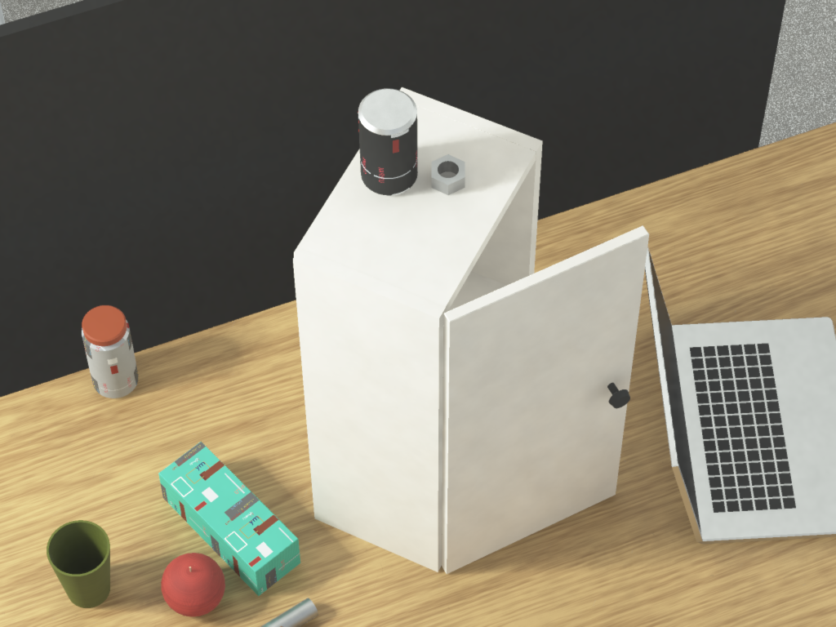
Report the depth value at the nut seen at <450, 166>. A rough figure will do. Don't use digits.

Two hundred seventy-eight centimetres.

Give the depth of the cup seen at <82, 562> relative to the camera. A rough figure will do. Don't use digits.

Three hundred sixteen centimetres.

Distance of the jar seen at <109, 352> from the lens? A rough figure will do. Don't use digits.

Three hundred twenty-three centimetres.

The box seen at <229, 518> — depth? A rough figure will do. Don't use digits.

Three hundred fifteen centimetres.

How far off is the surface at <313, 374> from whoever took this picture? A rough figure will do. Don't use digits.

Two hundred ninety-one centimetres.

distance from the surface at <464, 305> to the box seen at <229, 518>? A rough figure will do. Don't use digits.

Sixty-two centimetres.

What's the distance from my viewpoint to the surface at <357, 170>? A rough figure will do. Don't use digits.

Two hundred seventy-nine centimetres.

